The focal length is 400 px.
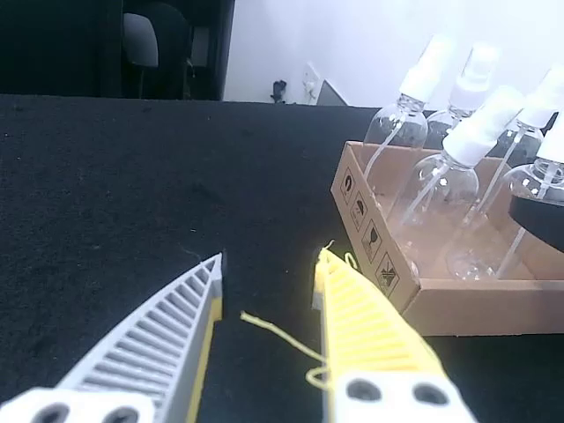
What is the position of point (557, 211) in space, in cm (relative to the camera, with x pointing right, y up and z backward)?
(14.2, -0.2, -20.0)

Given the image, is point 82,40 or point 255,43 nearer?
point 82,40

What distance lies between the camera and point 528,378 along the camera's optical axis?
0.840ft

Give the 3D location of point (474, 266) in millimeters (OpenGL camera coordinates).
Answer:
(164, -48, -324)

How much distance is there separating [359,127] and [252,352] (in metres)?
0.342

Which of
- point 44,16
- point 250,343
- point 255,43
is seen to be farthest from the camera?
point 255,43

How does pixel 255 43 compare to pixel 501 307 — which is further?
pixel 255 43

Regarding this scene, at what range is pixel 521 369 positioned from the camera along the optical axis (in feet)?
0.853

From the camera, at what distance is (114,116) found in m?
0.414

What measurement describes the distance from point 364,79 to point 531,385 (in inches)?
40.53

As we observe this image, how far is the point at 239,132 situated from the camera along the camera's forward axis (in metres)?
0.440

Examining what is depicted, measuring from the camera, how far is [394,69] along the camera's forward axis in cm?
102.8

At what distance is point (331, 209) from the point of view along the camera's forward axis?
0.364 meters

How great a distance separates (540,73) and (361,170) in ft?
1.798

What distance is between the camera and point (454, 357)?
0.851 ft

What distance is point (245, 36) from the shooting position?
1979 mm

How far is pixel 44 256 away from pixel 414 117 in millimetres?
267
